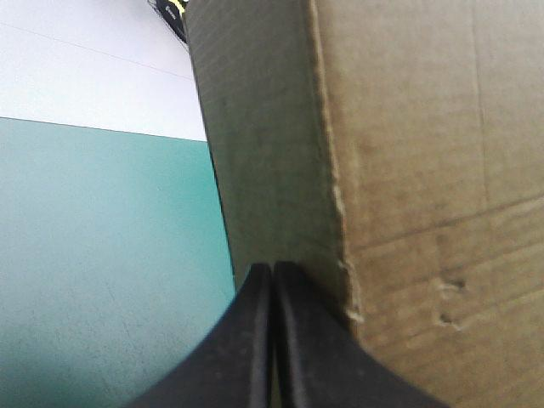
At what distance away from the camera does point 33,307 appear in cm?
43.0

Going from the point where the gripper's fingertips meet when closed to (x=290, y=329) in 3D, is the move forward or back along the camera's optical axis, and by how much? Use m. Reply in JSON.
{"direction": "back", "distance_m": 0.038}

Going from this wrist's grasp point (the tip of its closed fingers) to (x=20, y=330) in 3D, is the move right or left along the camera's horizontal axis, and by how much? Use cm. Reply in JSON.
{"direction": "left", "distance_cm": 23.8}

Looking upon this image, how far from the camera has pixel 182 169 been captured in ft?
2.72

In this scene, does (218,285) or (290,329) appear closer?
(290,329)

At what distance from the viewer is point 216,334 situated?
80mm

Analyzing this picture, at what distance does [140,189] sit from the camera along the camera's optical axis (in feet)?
2.25

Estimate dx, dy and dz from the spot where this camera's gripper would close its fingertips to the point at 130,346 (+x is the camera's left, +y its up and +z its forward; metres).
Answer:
(0.157, -0.153, 0.358)

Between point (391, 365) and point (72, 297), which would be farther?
point (72, 297)

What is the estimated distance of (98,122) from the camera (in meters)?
2.27

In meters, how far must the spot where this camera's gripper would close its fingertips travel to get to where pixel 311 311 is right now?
0.03

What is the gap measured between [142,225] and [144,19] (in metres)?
3.71

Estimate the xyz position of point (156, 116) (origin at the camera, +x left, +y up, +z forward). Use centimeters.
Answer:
(73.9, 44.0, 278.8)

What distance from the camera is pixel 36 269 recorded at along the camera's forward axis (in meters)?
0.46

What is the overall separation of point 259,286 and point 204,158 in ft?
2.77

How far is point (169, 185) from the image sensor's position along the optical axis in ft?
2.48

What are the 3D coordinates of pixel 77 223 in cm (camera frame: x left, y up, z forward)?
(24.5, -5.3, 54.5)

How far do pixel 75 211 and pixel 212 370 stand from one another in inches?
21.47

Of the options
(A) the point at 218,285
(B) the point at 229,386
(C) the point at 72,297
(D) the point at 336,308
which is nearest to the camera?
(B) the point at 229,386

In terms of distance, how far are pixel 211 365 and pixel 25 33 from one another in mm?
2776

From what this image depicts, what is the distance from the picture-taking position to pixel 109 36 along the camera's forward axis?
10.154 ft

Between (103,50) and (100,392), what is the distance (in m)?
2.87

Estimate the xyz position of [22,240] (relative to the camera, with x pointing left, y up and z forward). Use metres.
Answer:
(0.273, -0.063, 0.472)

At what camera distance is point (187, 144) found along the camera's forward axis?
3.013 ft

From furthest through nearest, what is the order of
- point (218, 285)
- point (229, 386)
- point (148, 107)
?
point (148, 107) → point (218, 285) → point (229, 386)

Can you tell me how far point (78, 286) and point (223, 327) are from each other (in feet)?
1.51
